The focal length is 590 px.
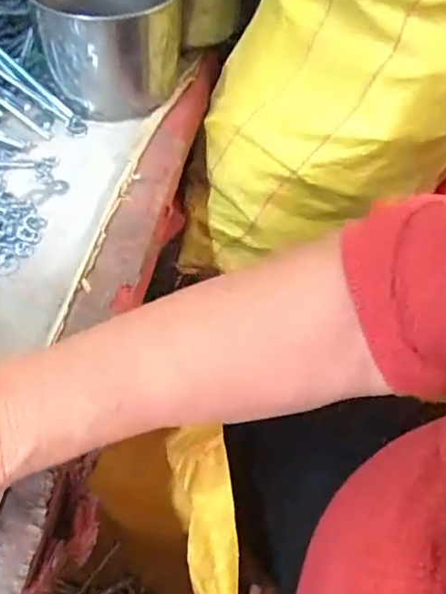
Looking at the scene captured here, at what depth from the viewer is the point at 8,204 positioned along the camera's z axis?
0.436 metres

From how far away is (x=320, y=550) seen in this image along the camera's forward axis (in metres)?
0.336

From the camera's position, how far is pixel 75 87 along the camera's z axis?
506 mm

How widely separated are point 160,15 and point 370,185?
0.231 metres

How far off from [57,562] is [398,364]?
0.677 ft

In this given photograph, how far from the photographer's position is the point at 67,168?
47.6 centimetres

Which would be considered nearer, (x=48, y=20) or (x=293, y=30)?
(x=48, y=20)

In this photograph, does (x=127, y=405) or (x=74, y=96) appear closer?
(x=127, y=405)

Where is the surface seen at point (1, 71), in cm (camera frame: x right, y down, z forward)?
(-18.5, -18.8, 48.8)

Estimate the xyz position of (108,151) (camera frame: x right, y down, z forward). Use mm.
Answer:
(-97, -122, 496)

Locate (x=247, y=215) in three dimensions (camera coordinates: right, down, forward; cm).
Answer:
(2.3, -7.8, 58.2)

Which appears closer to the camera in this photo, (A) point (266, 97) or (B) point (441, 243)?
(B) point (441, 243)

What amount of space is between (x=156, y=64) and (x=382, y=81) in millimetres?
185

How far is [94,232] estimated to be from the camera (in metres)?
0.431

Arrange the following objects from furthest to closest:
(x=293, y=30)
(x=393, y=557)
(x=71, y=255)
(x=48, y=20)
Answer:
(x=293, y=30) > (x=48, y=20) > (x=71, y=255) > (x=393, y=557)

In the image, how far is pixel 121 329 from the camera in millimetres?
304

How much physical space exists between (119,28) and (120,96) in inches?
2.49

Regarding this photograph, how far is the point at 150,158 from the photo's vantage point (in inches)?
19.46

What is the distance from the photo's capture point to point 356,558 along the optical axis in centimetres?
29.2

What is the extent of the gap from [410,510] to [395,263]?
0.372 feet

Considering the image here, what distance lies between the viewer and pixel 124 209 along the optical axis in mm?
455

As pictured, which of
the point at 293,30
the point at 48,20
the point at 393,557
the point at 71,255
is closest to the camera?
the point at 393,557

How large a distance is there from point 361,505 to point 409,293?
12.8 cm
